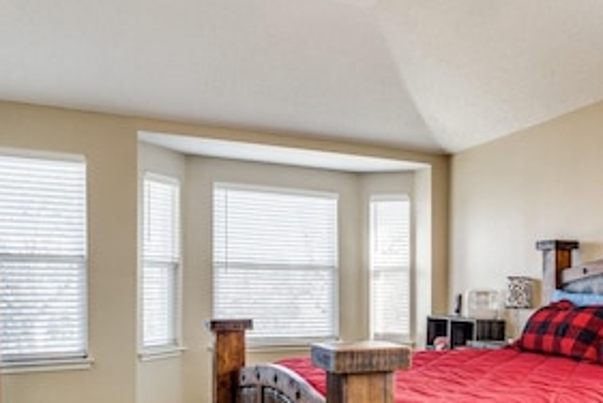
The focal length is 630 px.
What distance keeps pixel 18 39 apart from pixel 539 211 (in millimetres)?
3685

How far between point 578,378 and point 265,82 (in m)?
3.23

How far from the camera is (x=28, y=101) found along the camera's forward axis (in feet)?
17.3

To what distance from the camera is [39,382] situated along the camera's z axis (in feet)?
16.5

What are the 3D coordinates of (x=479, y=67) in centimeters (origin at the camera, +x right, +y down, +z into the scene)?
(127, -94, 446)

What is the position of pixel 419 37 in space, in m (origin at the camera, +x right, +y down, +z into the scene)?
(0.83, -1.10, 4.43)

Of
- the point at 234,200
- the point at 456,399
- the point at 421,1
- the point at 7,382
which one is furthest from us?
the point at 234,200

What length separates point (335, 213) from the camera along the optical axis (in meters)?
6.51

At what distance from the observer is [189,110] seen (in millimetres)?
5326

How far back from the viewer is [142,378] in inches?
220

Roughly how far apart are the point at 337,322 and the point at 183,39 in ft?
10.1

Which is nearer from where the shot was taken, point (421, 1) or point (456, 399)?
point (456, 399)

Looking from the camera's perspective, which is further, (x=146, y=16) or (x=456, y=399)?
(x=146, y=16)

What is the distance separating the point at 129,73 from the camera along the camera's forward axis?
489cm

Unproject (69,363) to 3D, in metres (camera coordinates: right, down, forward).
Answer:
(-1.68, 1.24, 5.08)

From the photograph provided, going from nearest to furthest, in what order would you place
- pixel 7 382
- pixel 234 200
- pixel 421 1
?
pixel 421 1 → pixel 7 382 → pixel 234 200

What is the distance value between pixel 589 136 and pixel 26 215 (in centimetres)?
416

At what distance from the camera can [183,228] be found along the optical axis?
608 centimetres

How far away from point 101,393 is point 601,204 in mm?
4007

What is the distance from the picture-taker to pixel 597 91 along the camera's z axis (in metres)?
4.12

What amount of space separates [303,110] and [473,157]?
162cm

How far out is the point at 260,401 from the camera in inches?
115
